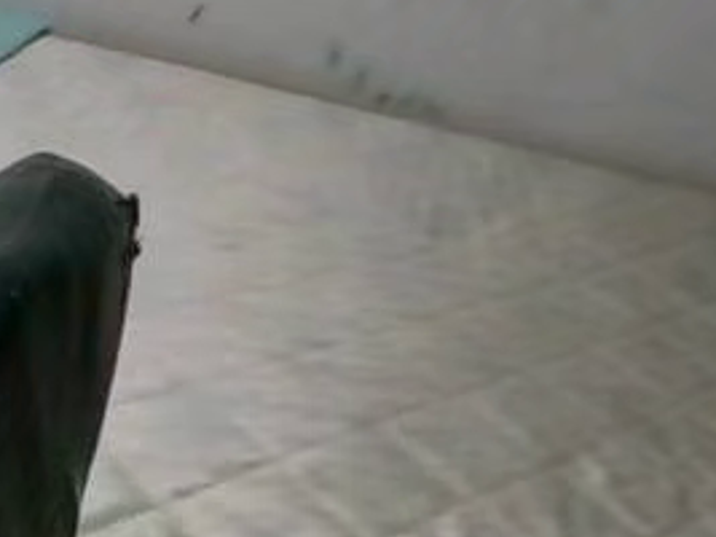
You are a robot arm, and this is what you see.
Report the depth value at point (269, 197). 1068 millimetres
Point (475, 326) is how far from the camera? 950 millimetres
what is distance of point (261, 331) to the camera 868 millimetres
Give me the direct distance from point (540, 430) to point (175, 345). 280 millimetres
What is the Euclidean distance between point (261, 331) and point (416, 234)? 258 millimetres
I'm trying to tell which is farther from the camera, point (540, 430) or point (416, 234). point (416, 234)
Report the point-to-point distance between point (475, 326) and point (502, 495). 213 millimetres
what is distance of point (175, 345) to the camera 828 millimetres
